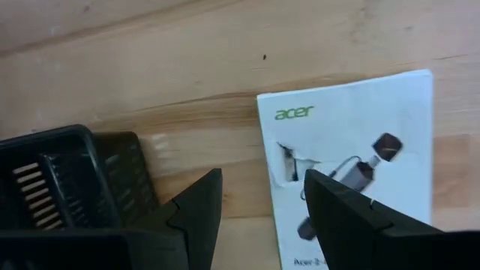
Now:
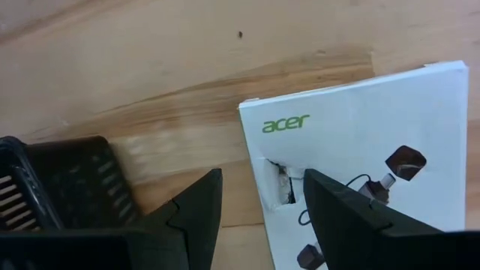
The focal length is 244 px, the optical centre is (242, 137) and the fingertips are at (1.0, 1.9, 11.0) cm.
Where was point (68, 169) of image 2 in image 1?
[105, 159]
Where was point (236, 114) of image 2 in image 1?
[253, 119]
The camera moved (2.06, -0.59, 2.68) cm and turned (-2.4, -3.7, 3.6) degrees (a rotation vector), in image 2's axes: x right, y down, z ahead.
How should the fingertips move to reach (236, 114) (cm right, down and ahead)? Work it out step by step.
Same point in image 1: (253, 119)
Lens distortion: small
With the camera's turn undone = (253, 119) rotated by (2.4, 3.7, -3.6) degrees = (267, 107)
Parallax in x = 267 − 236 = 31 px
Pixels from centre = 267 − 242 = 25 px
Depth = (focal length × move right − pixels from centre × move ahead) ÷ parallax = (244 × 2.06 − 25 × 2.68) ÷ 31 = (502.64 − 67) ÷ 31 = 435.64 ÷ 31 = 14.1 cm
Right of the camera = (x − centre x) × depth ÷ focal length = (236 − 242) × 14.1 ÷ 244 = -0.3 cm
Down from the camera = (y − centre y) × depth ÷ focal length = (114 − 137) × 14.1 ÷ 244 = -1.3 cm
From the fingertips = (right, down, depth) − fingertips = (-0.3, -1.3, 14.1) − (1.0, 1.9, 11.0) = (-1.3, -3.2, 3.1) cm
Between the fingers? no
